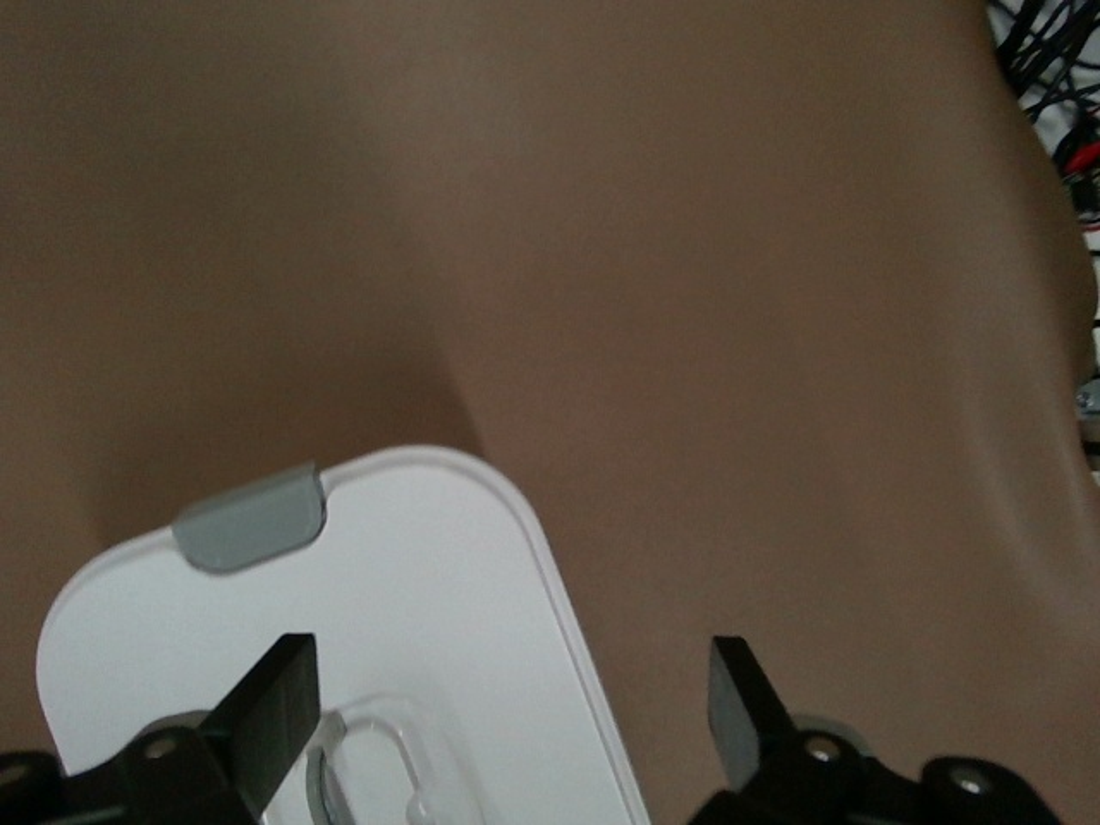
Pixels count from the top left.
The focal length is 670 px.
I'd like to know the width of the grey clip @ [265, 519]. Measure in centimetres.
roughly 3.2 cm
